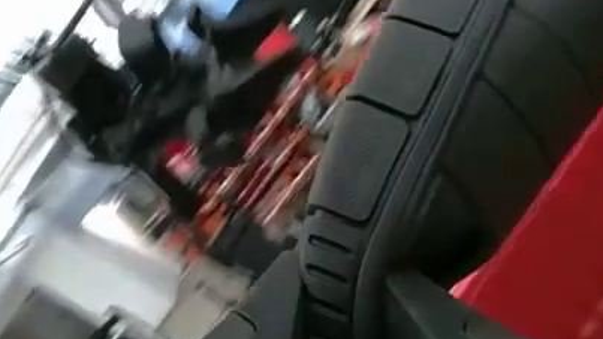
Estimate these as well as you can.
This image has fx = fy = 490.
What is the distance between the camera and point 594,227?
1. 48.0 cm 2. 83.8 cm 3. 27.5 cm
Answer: 1.
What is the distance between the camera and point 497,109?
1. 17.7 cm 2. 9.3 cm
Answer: 2.
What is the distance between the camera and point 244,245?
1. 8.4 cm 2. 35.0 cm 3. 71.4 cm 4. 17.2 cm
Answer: 3.
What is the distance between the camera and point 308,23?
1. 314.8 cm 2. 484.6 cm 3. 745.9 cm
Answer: 2.
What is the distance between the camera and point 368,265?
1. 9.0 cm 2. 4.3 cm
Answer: 1.
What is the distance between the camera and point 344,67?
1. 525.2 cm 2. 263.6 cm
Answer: 2.
